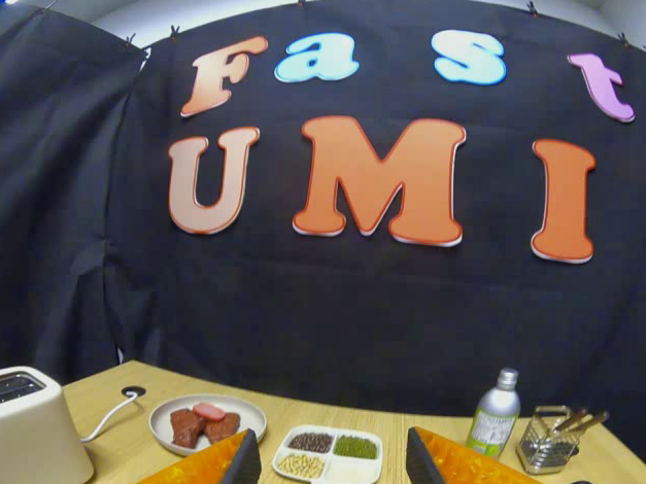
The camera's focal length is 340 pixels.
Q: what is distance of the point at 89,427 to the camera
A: 0.387 metres
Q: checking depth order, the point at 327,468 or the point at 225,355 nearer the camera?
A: The point at 327,468
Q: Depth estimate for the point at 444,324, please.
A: 0.661 metres
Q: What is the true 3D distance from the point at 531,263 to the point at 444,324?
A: 0.244 metres
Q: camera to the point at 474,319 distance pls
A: 0.642 metres
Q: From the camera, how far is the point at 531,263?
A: 0.617 metres
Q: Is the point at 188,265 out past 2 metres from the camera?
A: No
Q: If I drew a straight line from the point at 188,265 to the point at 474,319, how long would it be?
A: 0.757 metres
